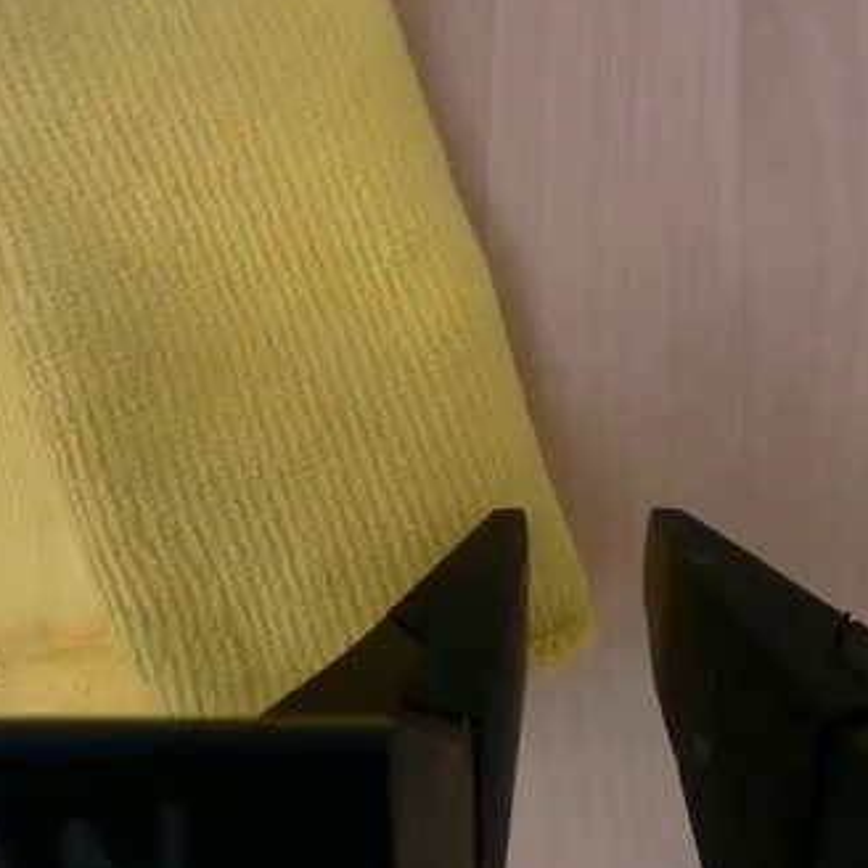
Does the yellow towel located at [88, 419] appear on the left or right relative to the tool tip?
left
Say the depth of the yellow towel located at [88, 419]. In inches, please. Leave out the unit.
4.0
